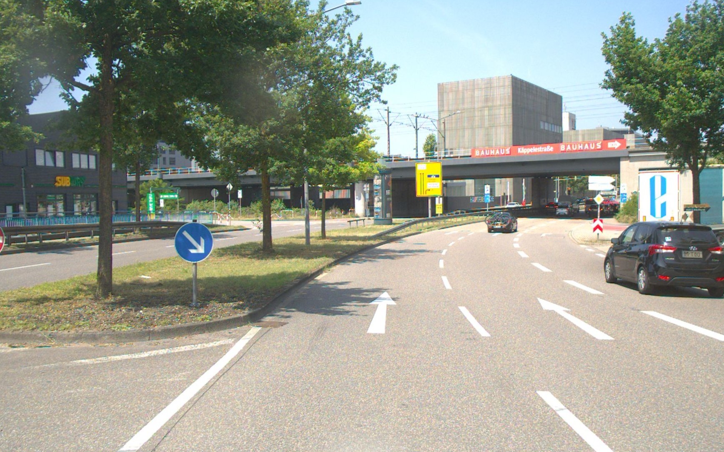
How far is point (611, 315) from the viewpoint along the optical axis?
11342 millimetres

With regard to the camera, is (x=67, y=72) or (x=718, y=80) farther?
(x=718, y=80)

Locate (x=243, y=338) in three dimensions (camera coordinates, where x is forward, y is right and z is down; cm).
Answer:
(878, -154, 138)

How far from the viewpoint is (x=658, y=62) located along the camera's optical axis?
19.8 meters

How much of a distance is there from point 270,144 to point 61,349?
14.0 meters

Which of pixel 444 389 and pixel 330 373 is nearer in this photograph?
pixel 444 389

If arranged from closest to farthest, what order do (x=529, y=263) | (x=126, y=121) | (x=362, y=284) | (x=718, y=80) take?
(x=126, y=121)
(x=362, y=284)
(x=718, y=80)
(x=529, y=263)

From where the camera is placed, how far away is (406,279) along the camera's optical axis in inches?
668

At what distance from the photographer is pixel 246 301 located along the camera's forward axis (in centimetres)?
1104

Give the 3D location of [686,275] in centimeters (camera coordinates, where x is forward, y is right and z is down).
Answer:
(1372, 670, 98)

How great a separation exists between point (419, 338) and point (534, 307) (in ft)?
13.5

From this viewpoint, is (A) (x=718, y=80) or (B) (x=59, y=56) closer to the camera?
(B) (x=59, y=56)

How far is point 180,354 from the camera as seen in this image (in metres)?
7.79

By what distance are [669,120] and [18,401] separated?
60.6ft

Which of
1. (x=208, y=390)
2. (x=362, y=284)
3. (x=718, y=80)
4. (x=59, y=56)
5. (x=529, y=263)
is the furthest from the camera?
(x=529, y=263)

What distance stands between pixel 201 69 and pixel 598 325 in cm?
728

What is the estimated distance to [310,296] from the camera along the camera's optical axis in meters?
13.2

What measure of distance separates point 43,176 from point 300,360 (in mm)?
43592

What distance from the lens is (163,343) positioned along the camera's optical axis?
8.37m

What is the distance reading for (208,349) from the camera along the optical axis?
26.2 ft

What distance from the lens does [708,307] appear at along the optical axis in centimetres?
1242

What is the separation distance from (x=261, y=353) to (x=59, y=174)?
44.8 metres

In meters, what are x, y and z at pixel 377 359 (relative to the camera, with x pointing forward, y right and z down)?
(7.60, 0.17, 1.43)
